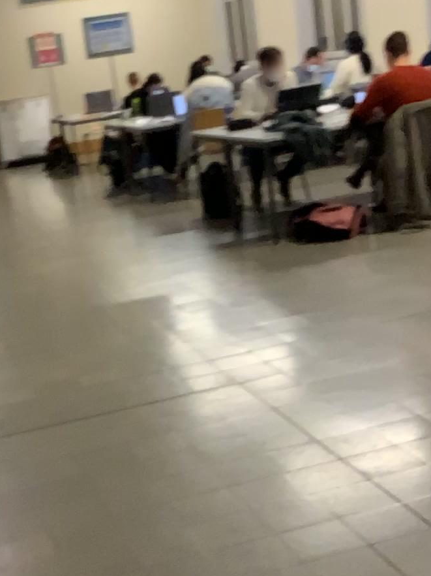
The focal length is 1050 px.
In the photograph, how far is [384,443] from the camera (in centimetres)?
354

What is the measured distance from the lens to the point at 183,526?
313cm

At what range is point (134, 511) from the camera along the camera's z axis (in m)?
3.27

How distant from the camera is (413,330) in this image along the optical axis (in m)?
4.76

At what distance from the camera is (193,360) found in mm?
4744

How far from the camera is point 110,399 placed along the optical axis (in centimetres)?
438
